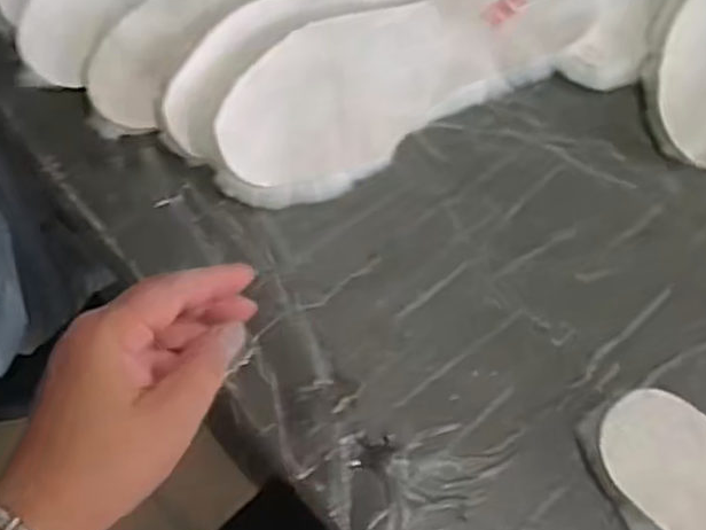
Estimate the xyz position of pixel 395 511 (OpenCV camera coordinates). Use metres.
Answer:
(0.022, 0.130, 0.437)

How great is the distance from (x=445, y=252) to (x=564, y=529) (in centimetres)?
17.2

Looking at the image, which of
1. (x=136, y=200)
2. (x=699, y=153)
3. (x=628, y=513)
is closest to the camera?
(x=628, y=513)

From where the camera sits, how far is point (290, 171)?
0.505m

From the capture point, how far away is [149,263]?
1.572ft

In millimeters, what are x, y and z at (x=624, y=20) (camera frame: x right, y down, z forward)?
(188, -170, 580)

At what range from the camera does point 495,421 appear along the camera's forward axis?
0.476m

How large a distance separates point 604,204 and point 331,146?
0.608 feet

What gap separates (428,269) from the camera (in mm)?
509

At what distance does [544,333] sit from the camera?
0.496m

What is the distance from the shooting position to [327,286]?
49.1cm

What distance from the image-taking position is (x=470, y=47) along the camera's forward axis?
0.566 m

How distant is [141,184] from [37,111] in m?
0.083

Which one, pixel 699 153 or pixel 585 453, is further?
pixel 699 153

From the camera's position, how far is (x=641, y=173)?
0.574 metres

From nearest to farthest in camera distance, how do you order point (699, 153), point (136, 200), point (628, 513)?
1. point (628, 513)
2. point (136, 200)
3. point (699, 153)

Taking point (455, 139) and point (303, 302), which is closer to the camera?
point (303, 302)

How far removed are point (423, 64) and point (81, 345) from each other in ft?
1.090

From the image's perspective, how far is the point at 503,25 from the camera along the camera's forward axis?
56.5 cm

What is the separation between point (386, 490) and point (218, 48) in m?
0.283

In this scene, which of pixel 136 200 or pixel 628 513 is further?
pixel 136 200

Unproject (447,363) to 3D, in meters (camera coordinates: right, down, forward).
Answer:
(0.055, 0.057, 0.485)

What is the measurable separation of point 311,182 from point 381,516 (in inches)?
7.97
